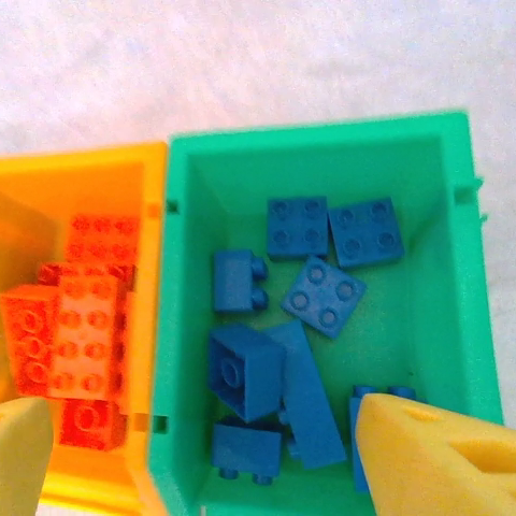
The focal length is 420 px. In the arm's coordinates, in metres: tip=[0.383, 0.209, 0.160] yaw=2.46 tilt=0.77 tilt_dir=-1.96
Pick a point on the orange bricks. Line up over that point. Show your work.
Orange bricks: pixel (77, 332)
Where the gripper would land: (263, 397)
Error right in the picture ≈ -0.095 m
Error up in the picture ≈ 0.032 m
Picture right, in the arm's axes = (cos(yaw), sin(yaw)) = (cos(2.46), sin(2.46)) = (-0.777, 0.630)
Picture up, in the arm's axes = (-sin(yaw), cos(yaw)) = (-0.630, -0.777)
Move = error right * picture right + error up * picture up = -0.095 * (-0.777, 0.630) + 0.032 * (-0.630, -0.777) = (0.054, -0.085) m
Target = tip + move = (0.383, 0.209) + (0.054, -0.085) = (0.437, 0.124) m
Length of the move = sqrt(0.054^2 + (-0.085)^2) = 0.101 m
Lined up to begin with (within 0.02 m)? 0.101 >= 0.02, so no
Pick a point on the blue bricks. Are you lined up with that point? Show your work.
Blue bricks: pixel (246, 371)
Where the gripper would land: (263, 397)
Error right in the picture ≈ -0.005 m
Error up in the picture ≈ 0.011 m
Picture right, in the arm's axes = (cos(yaw), sin(yaw)) = (cos(2.46), sin(2.46)) = (-0.777, 0.630)
Picture up, in the arm's axes = (-sin(yaw), cos(yaw)) = (-0.630, -0.777)
Move = error right * picture right + error up * picture up = -0.005 * (-0.777, 0.630) + 0.011 * (-0.630, -0.777) = (-0.003, -0.012) m
Target = tip + move = (0.383, 0.209) + (-0.003, -0.012) = (0.380, 0.197) m
Length of the move = sqrt((-0.003)^2 + (-0.012)^2) = 0.012 m
Lined up (within 0.02 m)? 0.012 < 0.02, so yes
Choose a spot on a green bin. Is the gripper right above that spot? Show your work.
Green bin: pixel (320, 130)
Where the gripper would land: (263, 397)
Error right in the picture ≈ 0.034 m
Error up in the picture ≈ 0.106 m
Picture right, in the arm's axes = (cos(yaw), sin(yaw)) = (cos(2.46), sin(2.46)) = (-0.777, 0.630)
Picture up, in the arm's axes = (-sin(yaw), cos(yaw)) = (-0.630, -0.777)
Move = error right * picture right + error up * picture up = 0.034 * (-0.777, 0.630) + 0.106 * (-0.630, -0.777) = (-0.093, -0.061) m
Target = tip + move = (0.383, 0.209) + (-0.093, -0.061) = (0.290, 0.148) m
Length of the move = sqrt((-0.093)^2 + (-0.061)^2) = 0.111 m
Lined up (within 0.02 m)? 0.111 >= 0.02, so no
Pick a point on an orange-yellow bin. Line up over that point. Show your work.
Orange-yellow bin: pixel (29, 194)
Where the gripper would land: (263, 397)
Error right in the picture ≈ -0.126 m
Error up in the picture ≈ 0.110 m
Picture right, in the arm's axes = (cos(yaw), sin(yaw)) = (cos(2.46), sin(2.46)) = (-0.777, 0.630)
Picture up, in the arm's axes = (-sin(yaw), cos(yaw)) = (-0.630, -0.777)
Move = error right * picture right + error up * picture up = -0.126 * (-0.777, 0.630) + 0.110 * (-0.630, -0.777) = (0.029, -0.165) m
Target = tip + move = (0.383, 0.209) + (0.029, -0.165) = (0.412, 0.044) m
Length of the move = sqrt(0.029^2 + (-0.165)^2) = 0.168 m
Lined up to begin with (within 0.02 m)? 0.168 >= 0.02, so no
